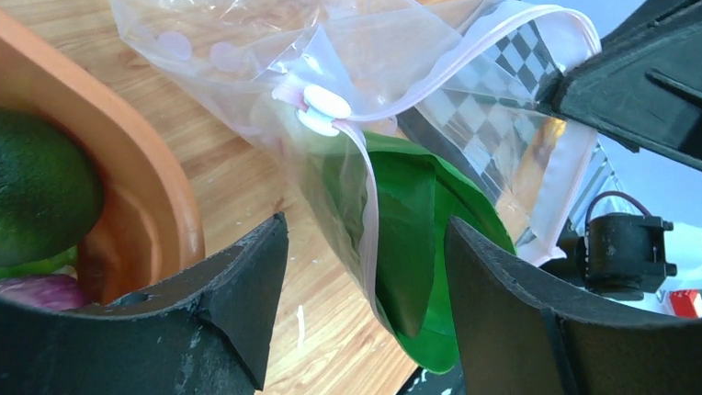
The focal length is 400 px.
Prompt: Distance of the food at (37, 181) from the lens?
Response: 13.4 centimetres

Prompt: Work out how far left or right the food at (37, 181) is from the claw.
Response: 11.3 centimetres left

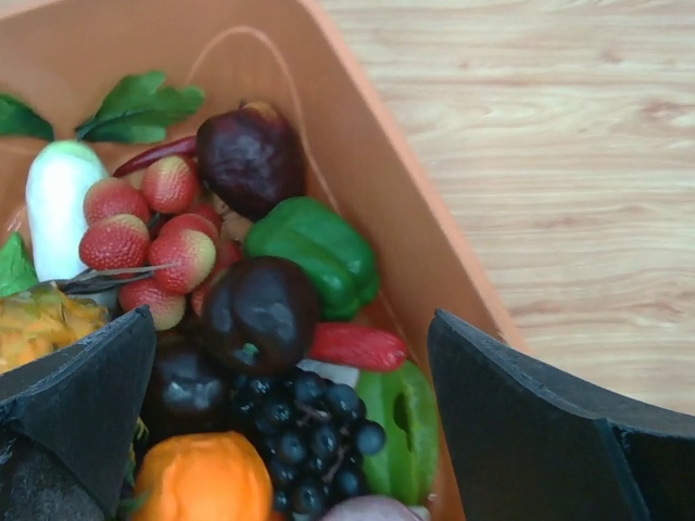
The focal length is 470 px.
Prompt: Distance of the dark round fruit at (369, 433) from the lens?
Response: 25.0 centimetres

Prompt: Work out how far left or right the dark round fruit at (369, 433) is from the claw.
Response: 4.1 centimetres right

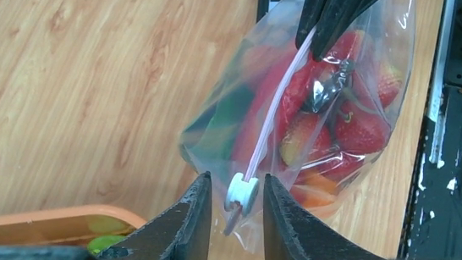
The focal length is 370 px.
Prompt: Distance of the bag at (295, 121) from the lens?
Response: 18.3 centimetres

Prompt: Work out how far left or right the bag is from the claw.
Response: 2.8 centimetres right

